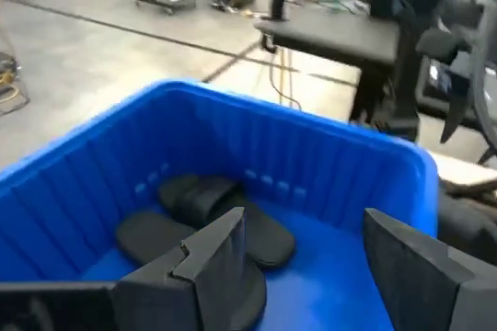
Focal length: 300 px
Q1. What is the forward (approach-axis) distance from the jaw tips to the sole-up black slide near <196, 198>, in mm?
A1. Approximately 343 millimeters.

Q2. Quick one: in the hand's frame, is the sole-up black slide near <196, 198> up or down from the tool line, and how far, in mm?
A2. 156 millimeters down.

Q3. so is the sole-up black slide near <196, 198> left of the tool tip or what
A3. Yep.

